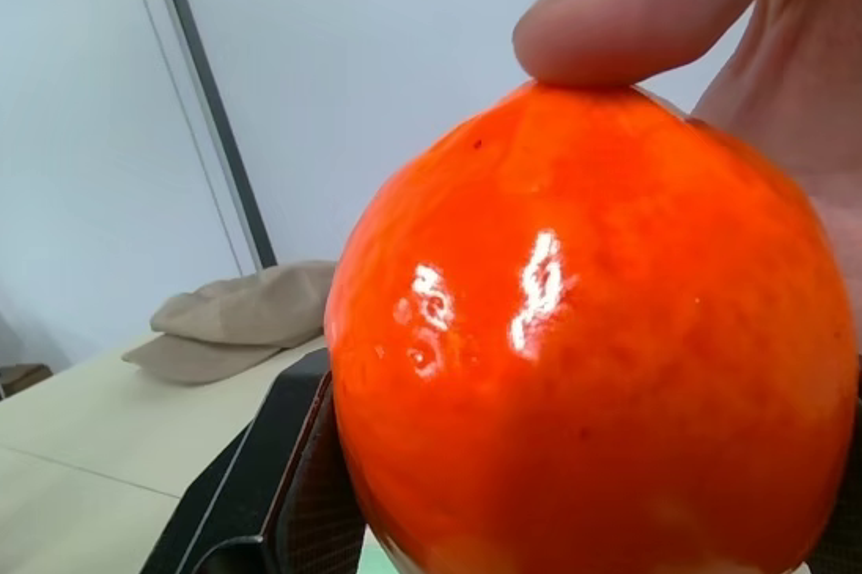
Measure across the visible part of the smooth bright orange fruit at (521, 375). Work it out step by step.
Real size ≈ 5.4 cm
Edges: (337, 400), (851, 332)
Apparent size = √((851 - 337)² + (400 - 332)²) = 518 px
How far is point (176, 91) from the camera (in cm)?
88.0
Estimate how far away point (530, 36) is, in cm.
7.2
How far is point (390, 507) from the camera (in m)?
0.065
